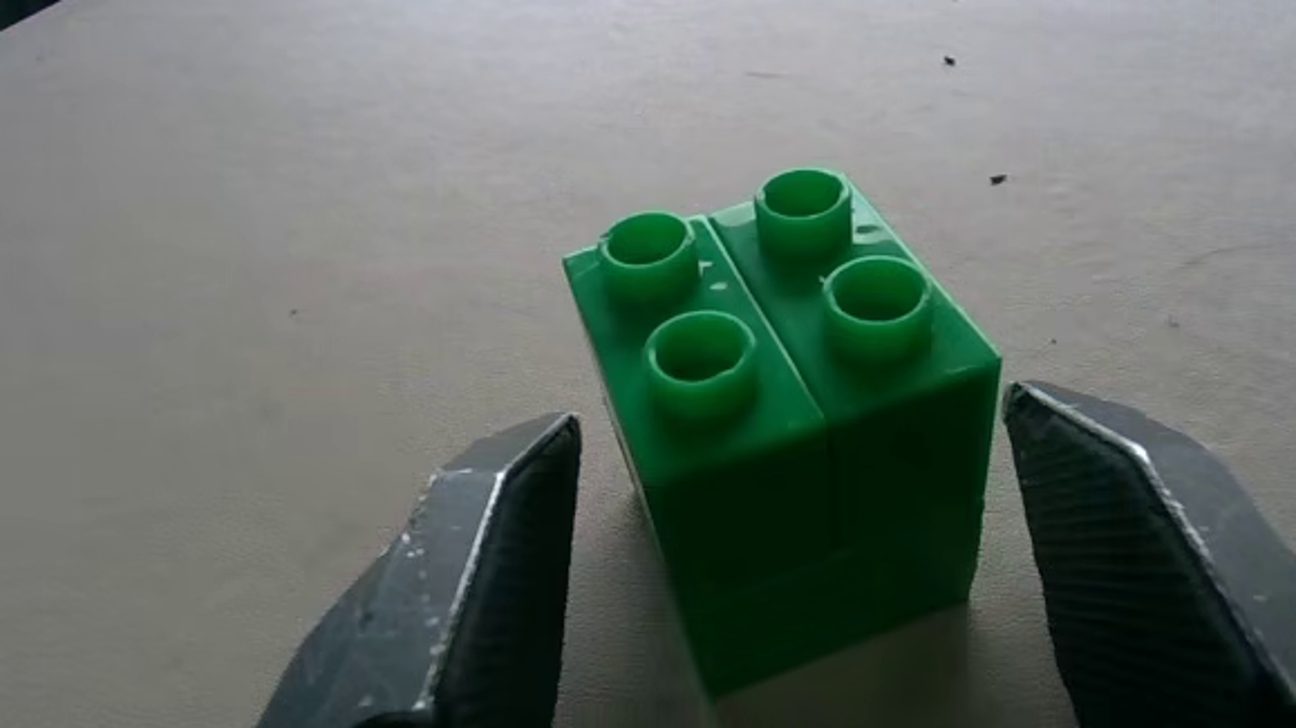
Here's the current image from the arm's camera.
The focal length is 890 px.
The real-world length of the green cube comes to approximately 2 inches.
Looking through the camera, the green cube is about 3 inches away.
